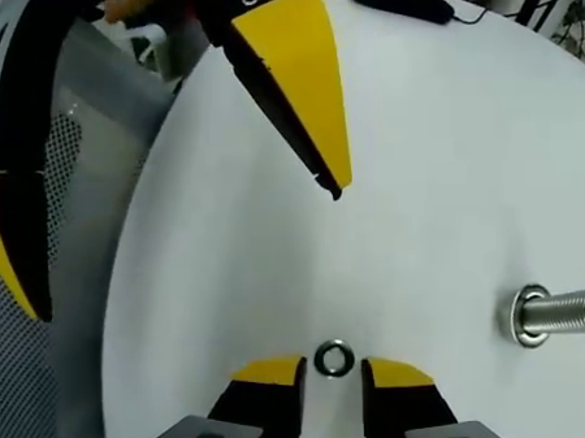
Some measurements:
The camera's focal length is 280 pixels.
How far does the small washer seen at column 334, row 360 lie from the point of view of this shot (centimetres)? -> ~12.3 centimetres
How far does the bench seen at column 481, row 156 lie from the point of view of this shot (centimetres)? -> ~15.4 centimetres
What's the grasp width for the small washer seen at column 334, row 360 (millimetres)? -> ~19 millimetres
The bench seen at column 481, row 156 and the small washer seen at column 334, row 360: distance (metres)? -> ~0.153 metres
